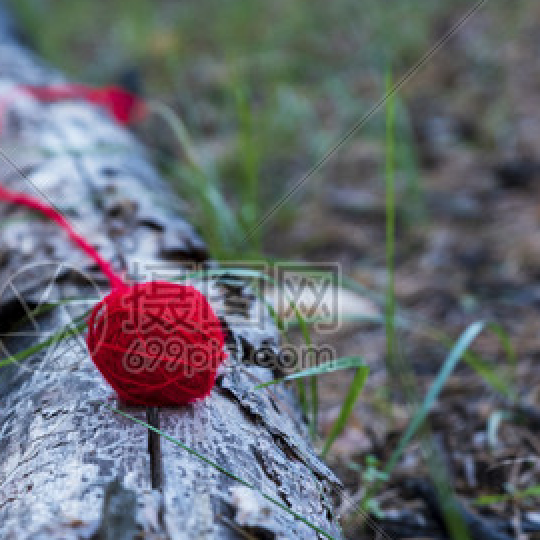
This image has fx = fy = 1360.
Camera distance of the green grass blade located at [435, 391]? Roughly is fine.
51 cm
